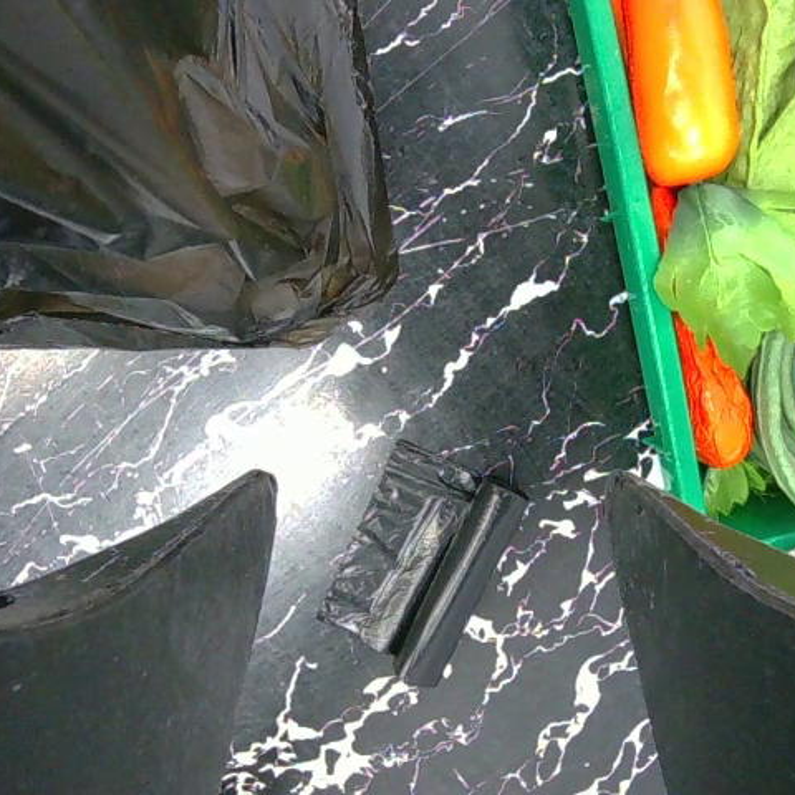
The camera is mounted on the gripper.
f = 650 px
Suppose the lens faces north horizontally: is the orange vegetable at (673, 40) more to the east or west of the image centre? east
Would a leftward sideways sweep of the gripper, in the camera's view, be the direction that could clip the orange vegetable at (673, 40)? no
